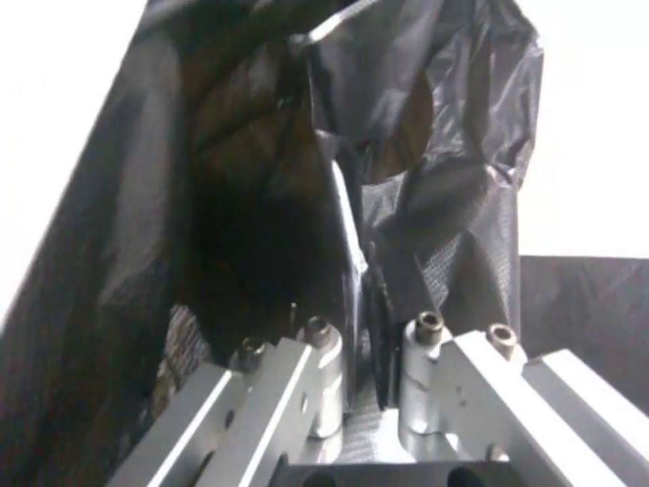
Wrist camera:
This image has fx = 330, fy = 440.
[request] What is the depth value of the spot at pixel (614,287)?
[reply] Roughly 32.3 cm.
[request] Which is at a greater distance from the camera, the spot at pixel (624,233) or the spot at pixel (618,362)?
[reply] The spot at pixel (624,233).
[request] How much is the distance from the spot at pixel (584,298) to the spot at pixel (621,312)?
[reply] About 3.0 cm.
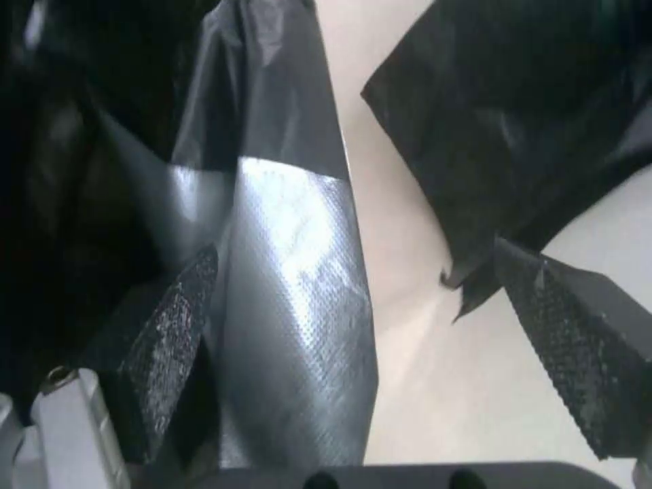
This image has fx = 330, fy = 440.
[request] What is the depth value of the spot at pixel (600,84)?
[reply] Roughly 30.9 cm.
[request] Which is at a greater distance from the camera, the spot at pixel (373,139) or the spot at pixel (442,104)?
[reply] The spot at pixel (373,139).
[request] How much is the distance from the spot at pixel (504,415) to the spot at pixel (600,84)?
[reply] About 29.1 cm.
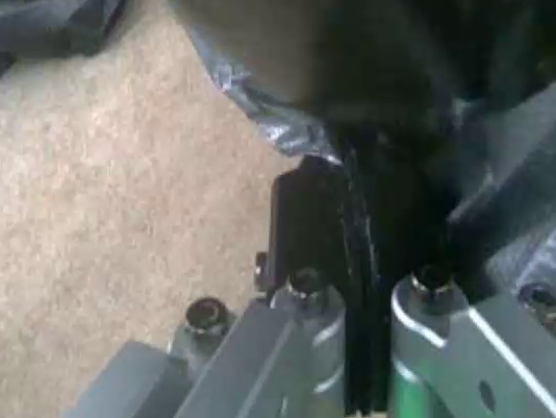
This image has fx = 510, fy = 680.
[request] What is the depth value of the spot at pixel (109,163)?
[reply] Roughly 59.6 cm.
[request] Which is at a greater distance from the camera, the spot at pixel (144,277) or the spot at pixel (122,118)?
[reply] The spot at pixel (122,118).
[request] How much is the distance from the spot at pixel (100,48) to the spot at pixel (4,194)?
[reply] About 19.8 cm.
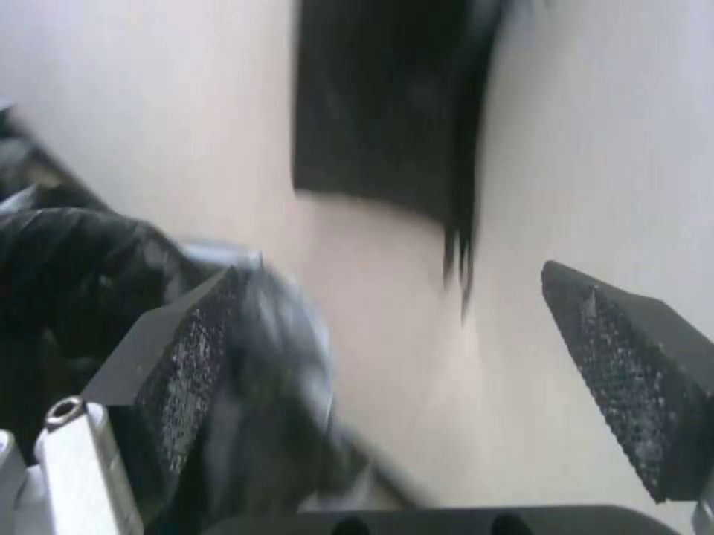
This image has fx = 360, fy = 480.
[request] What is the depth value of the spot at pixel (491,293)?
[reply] Roughly 41.6 cm.
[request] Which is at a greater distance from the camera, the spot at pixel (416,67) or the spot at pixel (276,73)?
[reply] The spot at pixel (276,73).
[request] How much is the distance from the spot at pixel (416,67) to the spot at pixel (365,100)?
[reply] About 5.6 cm.
